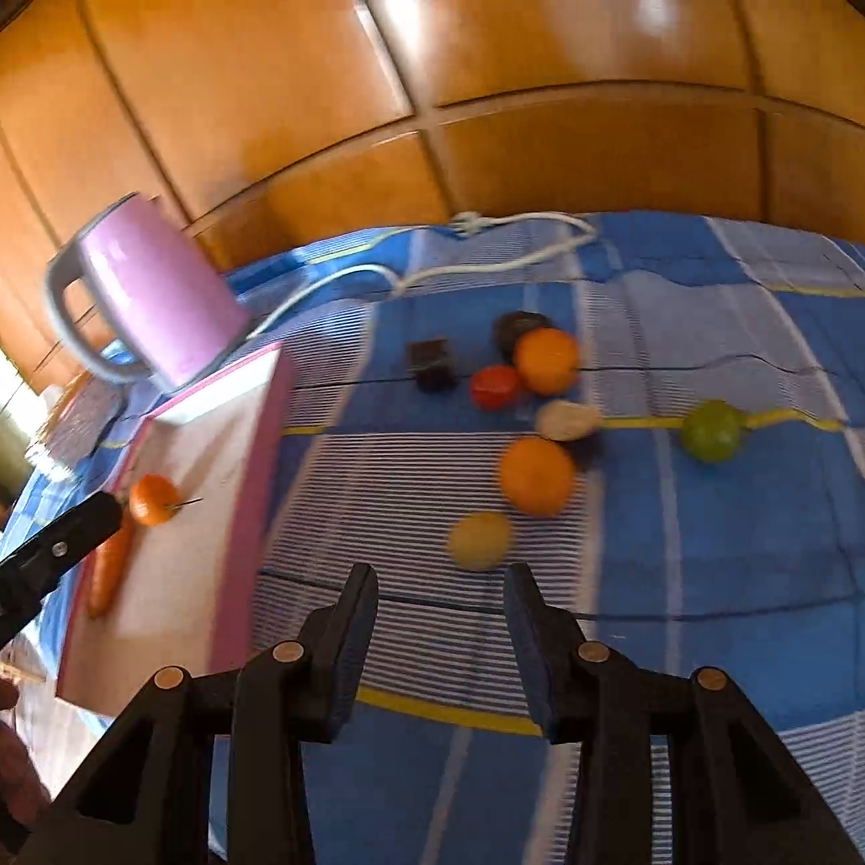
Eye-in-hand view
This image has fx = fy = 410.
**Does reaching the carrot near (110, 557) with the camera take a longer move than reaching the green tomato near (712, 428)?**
Yes.

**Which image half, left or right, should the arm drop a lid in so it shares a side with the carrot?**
Left.

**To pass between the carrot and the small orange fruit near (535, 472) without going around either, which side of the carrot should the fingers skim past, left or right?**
Right.

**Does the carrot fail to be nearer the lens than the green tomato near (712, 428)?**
Yes.

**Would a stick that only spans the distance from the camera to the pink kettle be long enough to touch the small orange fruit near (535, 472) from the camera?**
Yes.

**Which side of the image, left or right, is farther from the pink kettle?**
Right.

